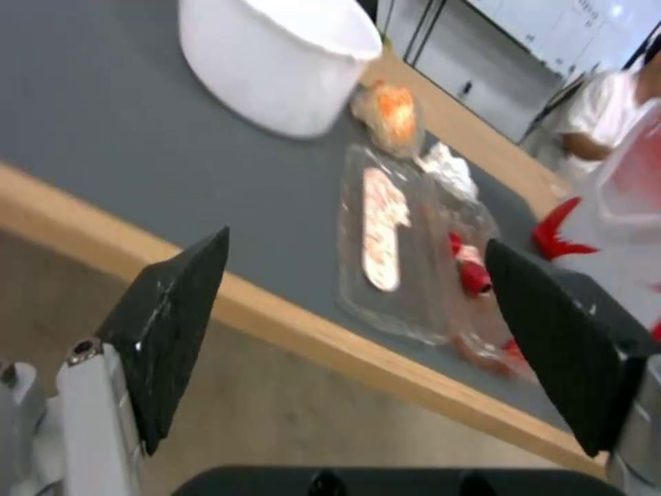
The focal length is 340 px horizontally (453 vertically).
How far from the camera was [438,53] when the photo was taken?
2953 mm

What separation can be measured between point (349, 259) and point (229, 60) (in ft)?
0.574

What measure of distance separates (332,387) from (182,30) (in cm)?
93.1

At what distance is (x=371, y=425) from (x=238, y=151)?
37.70 inches

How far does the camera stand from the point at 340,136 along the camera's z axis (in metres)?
0.419

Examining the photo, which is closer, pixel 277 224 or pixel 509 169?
pixel 277 224

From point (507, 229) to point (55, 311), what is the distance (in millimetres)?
1046

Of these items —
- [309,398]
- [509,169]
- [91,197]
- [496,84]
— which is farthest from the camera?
[496,84]

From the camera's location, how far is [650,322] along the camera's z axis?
1.196 ft

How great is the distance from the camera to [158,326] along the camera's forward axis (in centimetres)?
8.1

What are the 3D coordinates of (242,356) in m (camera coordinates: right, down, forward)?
(-0.263, 0.240, 1.005)

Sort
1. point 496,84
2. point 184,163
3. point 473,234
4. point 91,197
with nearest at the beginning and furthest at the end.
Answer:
point 91,197 → point 184,163 → point 473,234 → point 496,84

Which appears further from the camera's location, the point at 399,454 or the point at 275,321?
the point at 399,454

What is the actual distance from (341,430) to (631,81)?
2.230 meters

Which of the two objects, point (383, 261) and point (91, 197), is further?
point (383, 261)

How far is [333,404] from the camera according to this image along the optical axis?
1.070 metres

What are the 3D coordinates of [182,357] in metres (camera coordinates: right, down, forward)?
(-0.041, 0.022, 0.092)

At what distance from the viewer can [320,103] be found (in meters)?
0.341

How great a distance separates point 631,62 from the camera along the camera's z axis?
2.578 m

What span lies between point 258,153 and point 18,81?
0.575 ft

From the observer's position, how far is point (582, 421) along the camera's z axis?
0.270 feet

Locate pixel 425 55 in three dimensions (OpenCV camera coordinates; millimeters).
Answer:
(852, -1302, 2972)

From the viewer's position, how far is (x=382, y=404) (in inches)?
45.88
